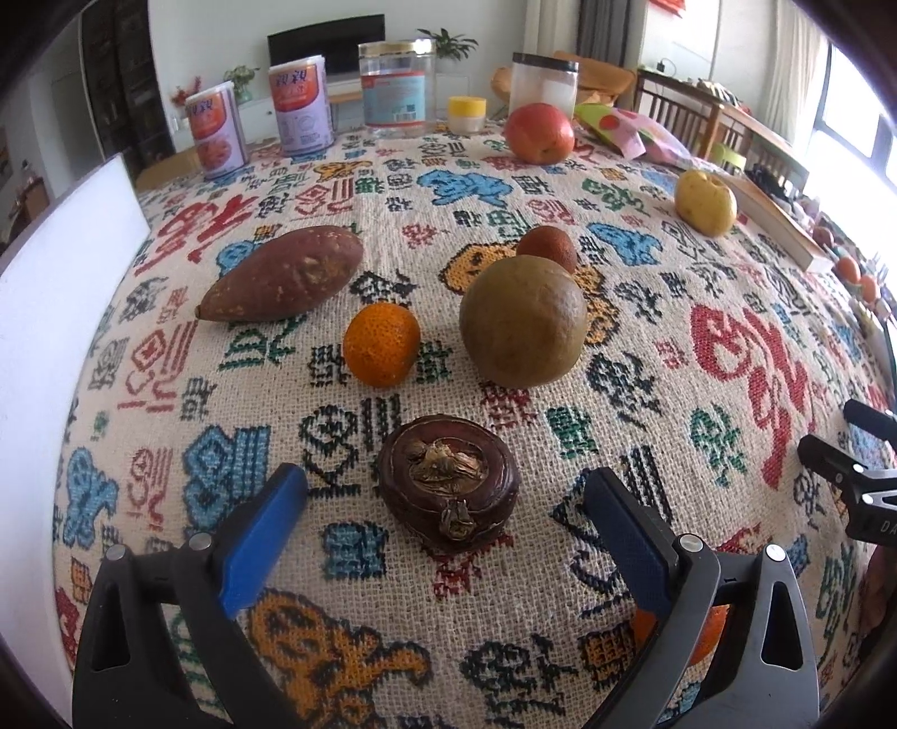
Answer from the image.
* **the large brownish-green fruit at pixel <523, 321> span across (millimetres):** 45
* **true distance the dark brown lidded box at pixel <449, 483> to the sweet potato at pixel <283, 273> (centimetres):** 11
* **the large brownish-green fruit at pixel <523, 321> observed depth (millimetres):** 109
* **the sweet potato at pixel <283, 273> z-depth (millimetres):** 134
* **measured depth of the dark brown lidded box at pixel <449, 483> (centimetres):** 9
